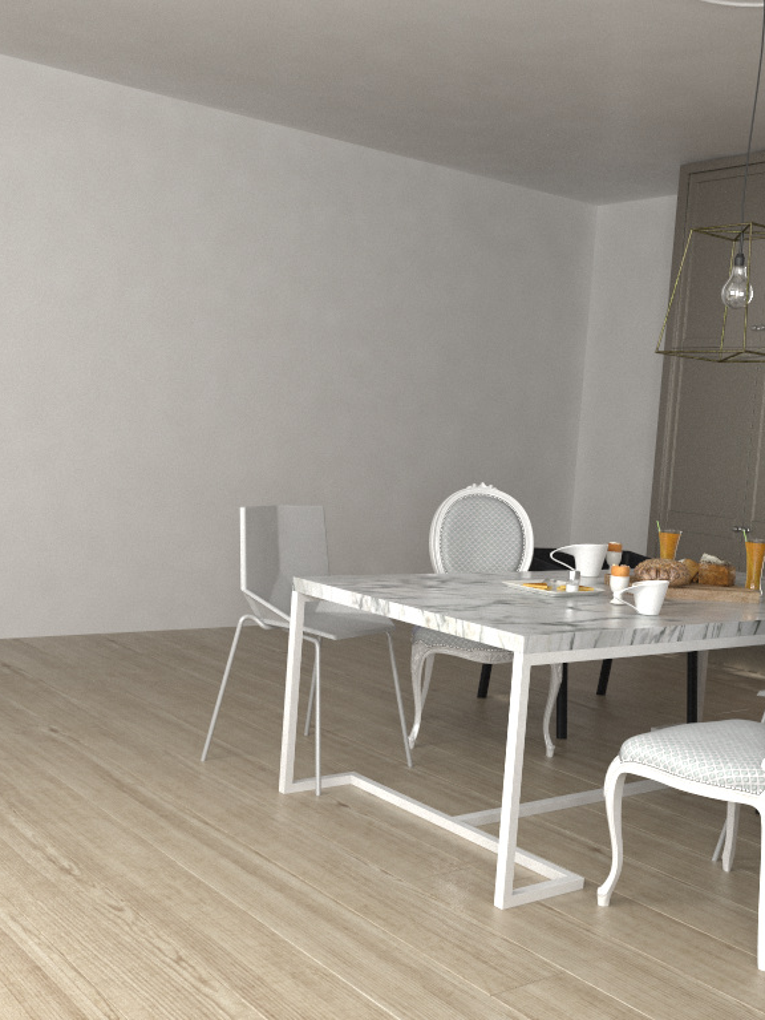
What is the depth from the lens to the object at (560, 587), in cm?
321.5
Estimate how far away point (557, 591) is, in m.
3.20
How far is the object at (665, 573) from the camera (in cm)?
329.0
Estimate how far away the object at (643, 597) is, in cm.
287.8
